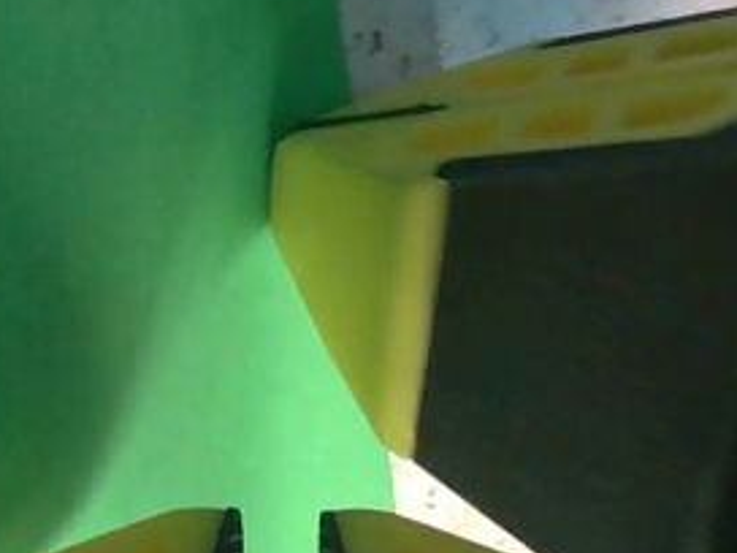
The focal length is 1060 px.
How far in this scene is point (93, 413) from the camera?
0.422 feet

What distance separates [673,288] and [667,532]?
0.090 feet

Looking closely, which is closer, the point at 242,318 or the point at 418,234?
the point at 418,234

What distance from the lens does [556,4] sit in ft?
0.549

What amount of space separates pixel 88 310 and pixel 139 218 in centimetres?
1.2

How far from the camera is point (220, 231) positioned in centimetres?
13.4

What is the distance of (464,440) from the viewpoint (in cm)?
11.8

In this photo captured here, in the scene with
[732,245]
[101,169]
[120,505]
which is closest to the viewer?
[732,245]

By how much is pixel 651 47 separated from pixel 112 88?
64 millimetres

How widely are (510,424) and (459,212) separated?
0.024 m

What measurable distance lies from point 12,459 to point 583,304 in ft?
0.219

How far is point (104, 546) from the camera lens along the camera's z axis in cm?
8.1

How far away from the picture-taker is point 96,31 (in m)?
0.110

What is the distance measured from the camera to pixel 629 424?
0.355ft

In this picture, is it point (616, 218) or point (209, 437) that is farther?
point (209, 437)

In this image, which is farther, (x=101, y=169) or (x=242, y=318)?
(x=242, y=318)

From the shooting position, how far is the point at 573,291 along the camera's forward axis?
104 mm

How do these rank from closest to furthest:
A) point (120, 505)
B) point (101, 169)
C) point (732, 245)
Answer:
point (732, 245) < point (101, 169) < point (120, 505)

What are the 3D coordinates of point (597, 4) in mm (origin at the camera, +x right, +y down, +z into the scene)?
(38, -45, 174)

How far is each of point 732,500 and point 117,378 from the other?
0.229 ft

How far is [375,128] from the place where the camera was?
126 millimetres

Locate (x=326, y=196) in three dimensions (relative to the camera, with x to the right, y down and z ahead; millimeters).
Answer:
(-5, -9, 123)

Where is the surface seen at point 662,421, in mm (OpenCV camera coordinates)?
(28, 14, 107)
